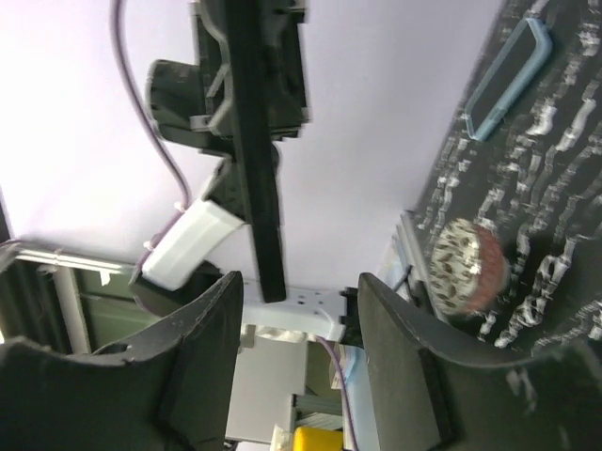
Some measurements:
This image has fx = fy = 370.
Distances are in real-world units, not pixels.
The estimated distance from the spot at pixel (310,412) to the spot at pixel (202,94) is 92.4 inches.
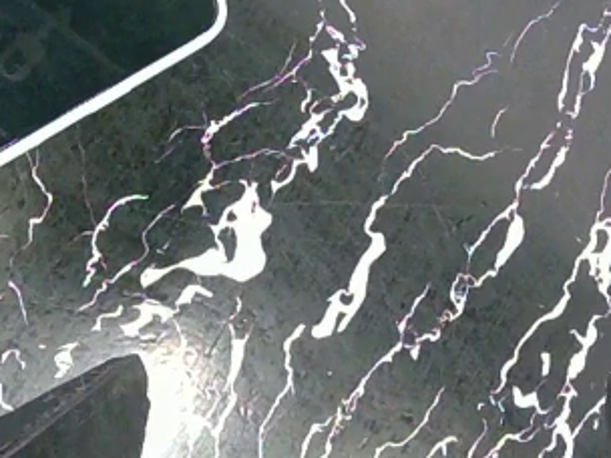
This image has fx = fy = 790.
The estimated distance from the spot at pixel (115,284) to the spot at pixel (230,394) is 2.5 inches.
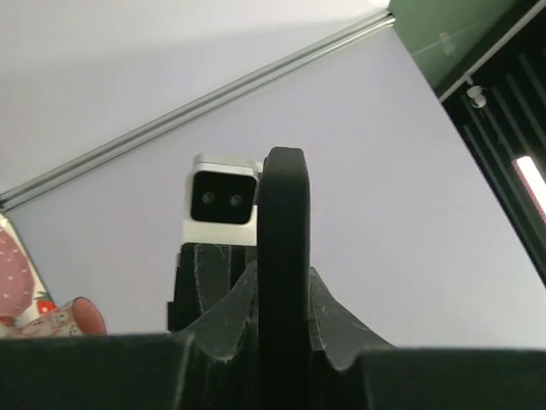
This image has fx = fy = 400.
The estimated distance from the spot at pixel (105,222) to the spot at pixel (492,143) is 93.7 inches.
